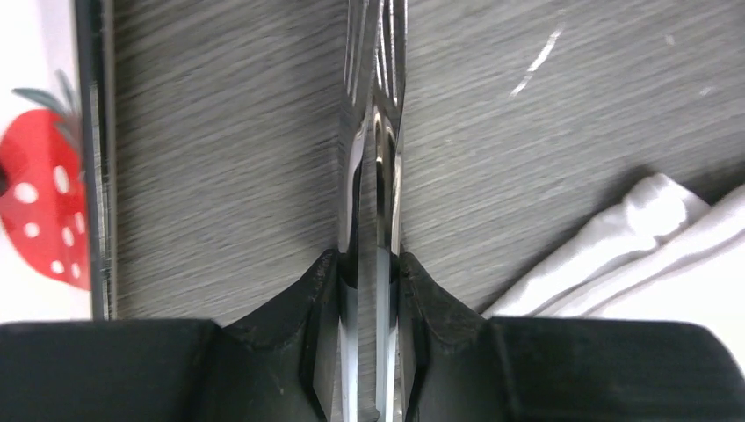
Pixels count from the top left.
Is the separation between the white cloth at (676, 283) and the tool tip below 0.2 m? True or false? -> true
